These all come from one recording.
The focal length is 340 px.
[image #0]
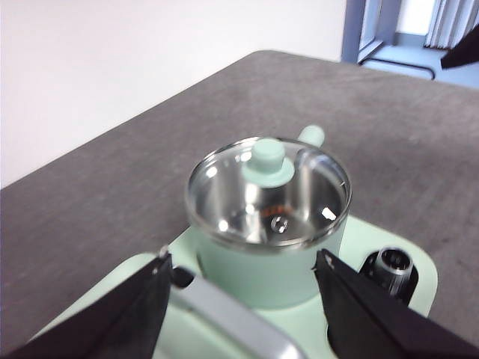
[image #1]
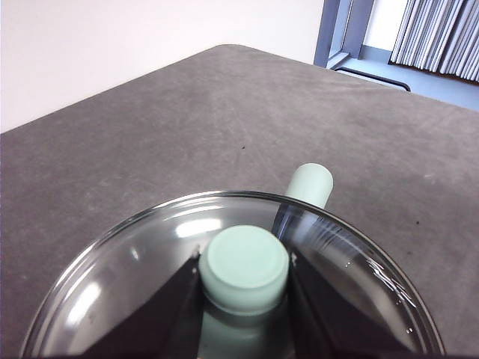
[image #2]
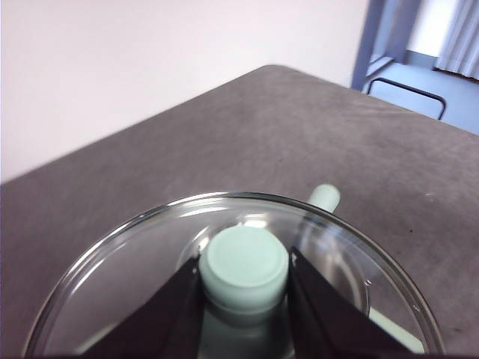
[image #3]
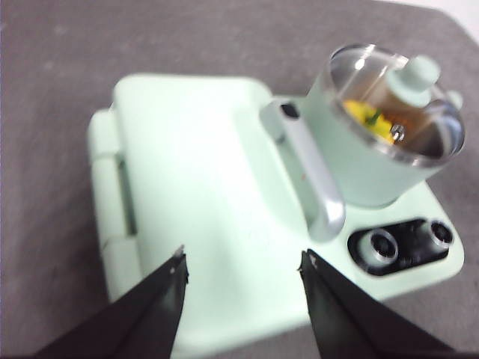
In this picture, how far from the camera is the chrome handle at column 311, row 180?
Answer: The depth is 11.1 inches.
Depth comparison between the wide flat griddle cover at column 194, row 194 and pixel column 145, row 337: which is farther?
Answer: That would be the wide flat griddle cover at column 194, row 194.
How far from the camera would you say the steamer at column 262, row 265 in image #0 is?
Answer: 11.1 inches or so.
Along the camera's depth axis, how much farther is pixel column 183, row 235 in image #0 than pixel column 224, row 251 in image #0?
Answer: Pixel column 183, row 235 in image #0 sits 4.5 inches further back.
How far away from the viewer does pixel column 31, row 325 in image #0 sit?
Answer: Close to 15.1 inches.
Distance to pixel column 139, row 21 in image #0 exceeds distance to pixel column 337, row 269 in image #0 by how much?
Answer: 23.0 inches.
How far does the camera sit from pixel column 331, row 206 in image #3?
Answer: Pixel column 331, row 206 in image #3 sits about 10.6 inches away.
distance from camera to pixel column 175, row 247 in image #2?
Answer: About 6.6 inches.
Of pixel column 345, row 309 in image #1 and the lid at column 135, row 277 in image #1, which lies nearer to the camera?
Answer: pixel column 345, row 309 in image #1
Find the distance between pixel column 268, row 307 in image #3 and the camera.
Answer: Depth: 9.7 inches.
